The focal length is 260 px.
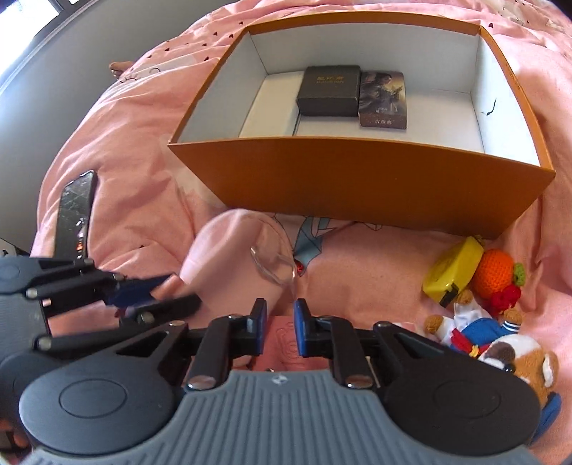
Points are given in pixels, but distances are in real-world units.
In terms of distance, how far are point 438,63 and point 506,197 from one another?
0.710 feet

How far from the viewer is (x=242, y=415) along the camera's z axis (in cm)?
4.4

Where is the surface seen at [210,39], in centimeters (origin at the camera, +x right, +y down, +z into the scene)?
(-16.0, -45.2, 46.2)

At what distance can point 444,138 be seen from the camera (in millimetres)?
251

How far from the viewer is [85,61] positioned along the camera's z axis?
816 mm

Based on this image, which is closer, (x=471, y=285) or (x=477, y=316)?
(x=477, y=316)

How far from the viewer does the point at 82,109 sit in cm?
93.5

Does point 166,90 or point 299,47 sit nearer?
point 299,47

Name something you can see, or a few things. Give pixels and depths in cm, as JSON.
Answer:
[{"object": "phone", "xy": [75, 215], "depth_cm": 24.3}, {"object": "dark box", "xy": [329, 91], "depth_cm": 28.1}, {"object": "card pack", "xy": [383, 98], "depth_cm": 26.7}, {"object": "orange knitted toy", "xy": [497, 272], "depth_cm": 15.8}, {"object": "yellow case", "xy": [452, 272], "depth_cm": 16.8}, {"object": "small bear doll", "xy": [468, 326], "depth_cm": 14.6}]

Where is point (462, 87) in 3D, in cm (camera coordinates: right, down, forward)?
(24.1, -20.5, 25.1)

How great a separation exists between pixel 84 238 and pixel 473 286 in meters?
0.373

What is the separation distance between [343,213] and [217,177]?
0.391 feet

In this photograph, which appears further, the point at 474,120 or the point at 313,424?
the point at 474,120

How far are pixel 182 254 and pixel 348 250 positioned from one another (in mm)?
168

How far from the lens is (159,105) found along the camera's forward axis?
32.4 cm

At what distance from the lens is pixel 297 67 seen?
317 millimetres

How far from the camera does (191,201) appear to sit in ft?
0.952

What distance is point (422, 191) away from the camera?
17.2cm
